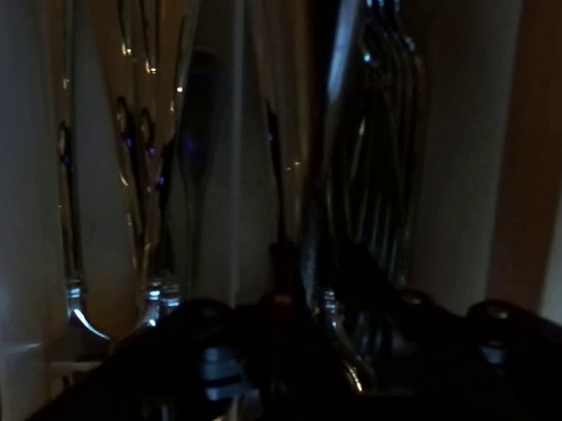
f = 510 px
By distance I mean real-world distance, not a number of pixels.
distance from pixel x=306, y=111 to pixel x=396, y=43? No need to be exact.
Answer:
0.03m
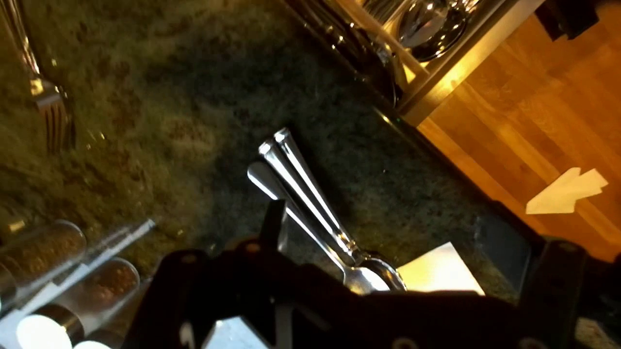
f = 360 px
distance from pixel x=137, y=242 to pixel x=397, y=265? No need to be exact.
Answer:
0.25m
